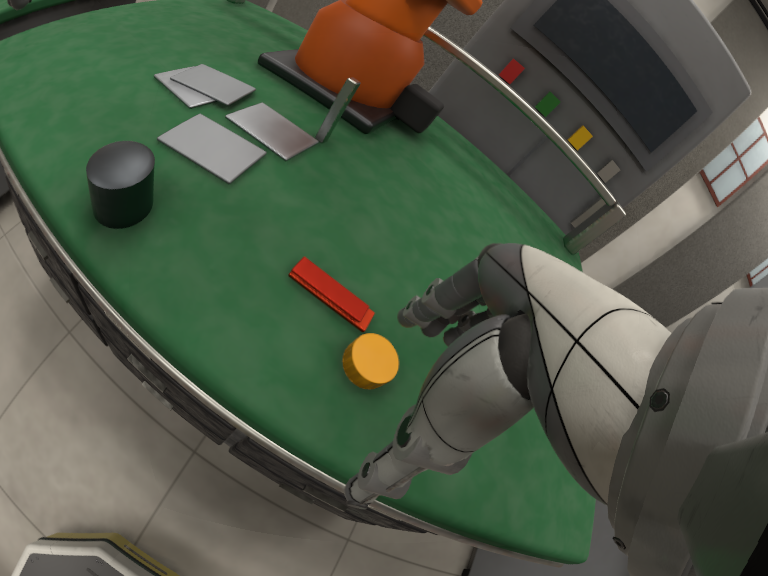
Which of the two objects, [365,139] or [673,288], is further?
[673,288]

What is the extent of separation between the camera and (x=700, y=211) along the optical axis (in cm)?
227.3

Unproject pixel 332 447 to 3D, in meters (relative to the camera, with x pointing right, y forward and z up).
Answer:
(-0.045, 0.260, -0.140)

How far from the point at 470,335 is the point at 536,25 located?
3.742 feet

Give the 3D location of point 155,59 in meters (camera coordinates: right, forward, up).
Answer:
(-0.418, 0.385, 0.418)

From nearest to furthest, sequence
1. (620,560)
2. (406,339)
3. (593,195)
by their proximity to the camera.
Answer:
(406,339)
(620,560)
(593,195)

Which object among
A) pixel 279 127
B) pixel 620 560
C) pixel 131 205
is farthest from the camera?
pixel 620 560

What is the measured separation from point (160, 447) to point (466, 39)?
341.5 centimetres

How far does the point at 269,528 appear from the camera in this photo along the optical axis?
0.794 m

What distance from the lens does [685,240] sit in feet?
8.062

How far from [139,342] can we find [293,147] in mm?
334

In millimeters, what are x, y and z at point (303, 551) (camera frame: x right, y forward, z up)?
(-264, 799, -865)

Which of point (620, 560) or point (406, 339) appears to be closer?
point (406, 339)

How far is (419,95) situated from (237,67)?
37.8 cm

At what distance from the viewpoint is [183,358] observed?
0.766 feet

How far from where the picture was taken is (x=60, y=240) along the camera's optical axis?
213mm

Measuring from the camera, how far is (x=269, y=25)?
0.695m

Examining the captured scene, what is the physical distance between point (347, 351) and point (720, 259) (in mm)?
4443

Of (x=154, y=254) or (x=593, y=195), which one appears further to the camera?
(x=593, y=195)

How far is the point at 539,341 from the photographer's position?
0.071 m

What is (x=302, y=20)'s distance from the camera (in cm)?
253.8

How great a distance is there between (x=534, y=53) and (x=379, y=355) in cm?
108.9

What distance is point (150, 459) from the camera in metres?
0.715
